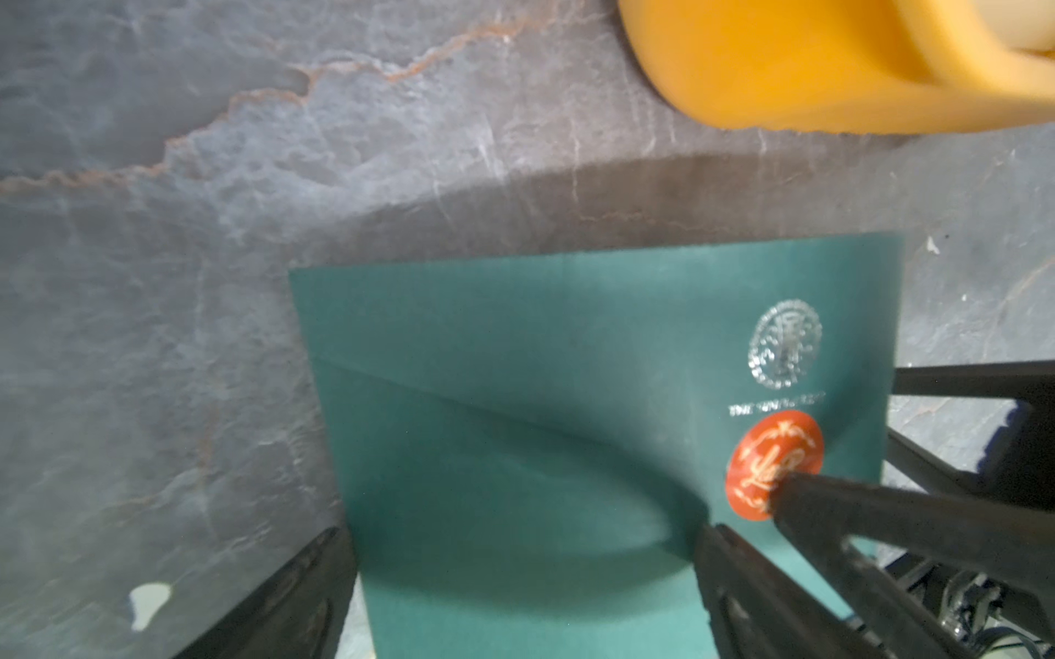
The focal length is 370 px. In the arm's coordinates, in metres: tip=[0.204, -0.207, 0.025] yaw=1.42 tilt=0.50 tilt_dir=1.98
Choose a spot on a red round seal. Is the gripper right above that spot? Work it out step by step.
Red round seal: at (770, 462)
Going straight down, the gripper lands at: (524, 539)
Gap right in the picture ≈ 0.063 m
Gap up in the picture ≈ 0.016 m
Picture right, in the arm's axes = (cos(yaw), sin(yaw)) = (cos(1.42), sin(1.42)) = (0.150, 0.989)
Picture up, in the arm's axes = (-sin(yaw), cos(yaw)) = (-0.989, 0.150)
Move = gap right × picture right + gap up × picture up = 0.063 × (0.150, 0.989) + 0.016 × (-0.989, 0.150) = (-0.006, 0.065) m
New position = tip + move = (0.204, -0.207) + (-0.006, 0.065) = (0.198, -0.142) m
Distance to move = √((-0.006)² + 0.065²) = 0.065 m
Lined up (within 0.02 m)? 0.065 ≥ 0.02, so no
